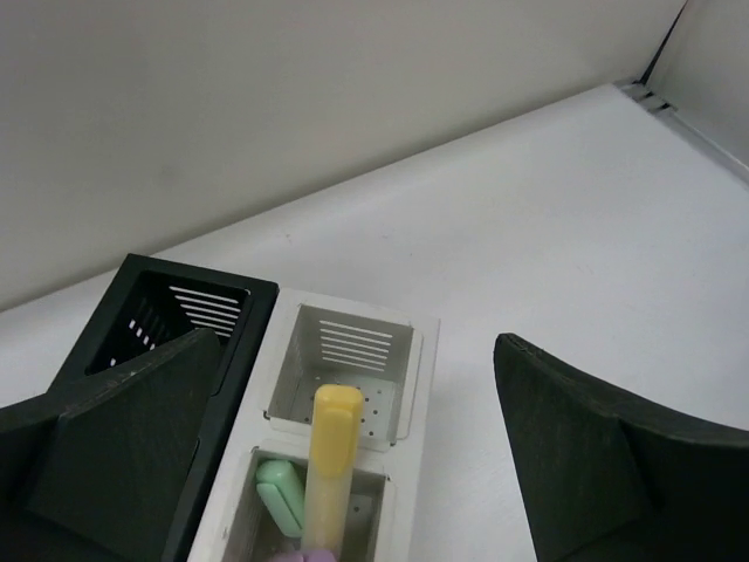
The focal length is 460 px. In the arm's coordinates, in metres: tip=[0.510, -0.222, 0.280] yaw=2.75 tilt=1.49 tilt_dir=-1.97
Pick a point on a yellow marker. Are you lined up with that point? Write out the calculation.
Yellow marker: pixel (339, 404)
Where the gripper would land if lowered straight down: (347, 420)
Error right in the image: about -0.004 m
Error up in the image: about 0.006 m
Image right, in the arm's axes = (cos(yaw), sin(yaw)) = (cos(2.75), sin(2.75)) = (-0.924, 0.382)
Image up, in the arm's axes = (-sin(yaw), cos(yaw)) = (-0.382, -0.924)
Move = error right * image right + error up * image up = -0.004 * (-0.924, 0.382) + 0.006 * (-0.382, -0.924) = (0.001, -0.007) m
Goal = tip + move = (0.510, -0.222) + (0.001, -0.007) = (0.511, -0.229) m
Distance to move = sqrt(0.001^2 + (-0.007)^2) = 0.007 m
Lined up (within 0.02 m)? 0.007 < 0.02, so yes
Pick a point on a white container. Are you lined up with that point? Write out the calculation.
White container: pixel (321, 340)
Where the gripper would land if lowered straight down: (347, 420)
Error right in the image: about -0.019 m
Error up in the image: about 0.085 m
Image right, in the arm's axes = (cos(yaw), sin(yaw)) = (cos(2.75), sin(2.75)) = (-0.924, 0.382)
Image up, in the arm's axes = (-sin(yaw), cos(yaw)) = (-0.382, -0.924)
Move = error right * image right + error up * image up = -0.019 * (-0.924, 0.382) + 0.085 * (-0.382, -0.924) = (-0.015, -0.086) m
Goal = tip + move = (0.510, -0.222) + (-0.015, -0.086) = (0.495, -0.308) m
Distance to move = sqrt((-0.015)^2 + (-0.086)^2) = 0.087 m
Lined up (within 0.02 m)? 0.087 >= 0.02, so no
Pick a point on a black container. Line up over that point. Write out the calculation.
Black container: pixel (157, 299)
Where the gripper would land if lowered straight down: (347, 420)
Error right in the image: about -0.137 m
Error up in the image: about 0.107 m
Image right, in the arm's axes = (cos(yaw), sin(yaw)) = (cos(2.75), sin(2.75)) = (-0.924, 0.382)
Image up, in the arm's axes = (-sin(yaw), cos(yaw)) = (-0.382, -0.924)
Move = error right * image right + error up * image up = -0.137 * (-0.924, 0.382) + 0.107 * (-0.382, -0.924) = (0.086, -0.151) m
Goal = tip + move = (0.510, -0.222) + (0.086, -0.151) = (0.596, -0.373) m
Distance to move = sqrt(0.086^2 + (-0.151)^2) = 0.174 m
Lined up to begin with (within 0.02 m)? 0.174 >= 0.02, so no
